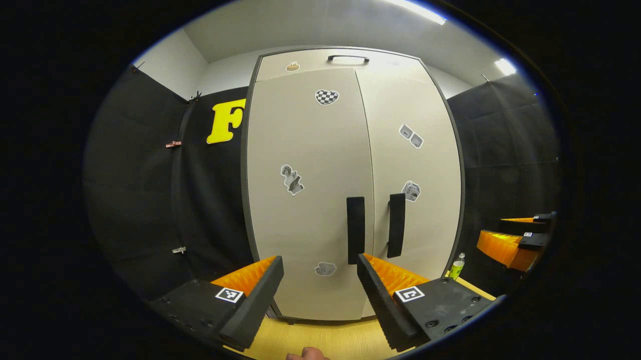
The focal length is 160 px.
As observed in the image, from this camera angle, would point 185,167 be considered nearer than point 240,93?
Yes

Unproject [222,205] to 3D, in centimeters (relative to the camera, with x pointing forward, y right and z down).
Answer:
(84.5, -60.3, 16.3)

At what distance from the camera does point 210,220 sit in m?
0.808

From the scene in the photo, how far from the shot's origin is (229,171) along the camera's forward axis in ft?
2.850

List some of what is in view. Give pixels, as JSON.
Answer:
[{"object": "small green bottle", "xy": [457, 265]}, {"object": "tall beige shoe cabinet", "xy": [321, 150]}, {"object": "black top handle", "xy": [347, 58]}, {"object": "black vertical handle", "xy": [355, 230]}]

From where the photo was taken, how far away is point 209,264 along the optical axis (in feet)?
2.443

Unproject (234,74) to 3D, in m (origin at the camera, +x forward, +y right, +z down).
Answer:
(0.909, -0.727, -1.041)

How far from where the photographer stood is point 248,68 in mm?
940

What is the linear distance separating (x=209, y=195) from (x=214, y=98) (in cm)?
81.6

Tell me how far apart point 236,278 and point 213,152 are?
3.335 ft

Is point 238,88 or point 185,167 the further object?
point 238,88

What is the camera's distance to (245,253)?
0.850 m

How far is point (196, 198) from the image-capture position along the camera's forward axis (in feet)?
2.588

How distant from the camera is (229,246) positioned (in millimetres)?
826

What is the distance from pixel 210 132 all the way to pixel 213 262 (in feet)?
3.265

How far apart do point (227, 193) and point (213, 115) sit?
636 millimetres

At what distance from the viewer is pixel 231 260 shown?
81.4 cm
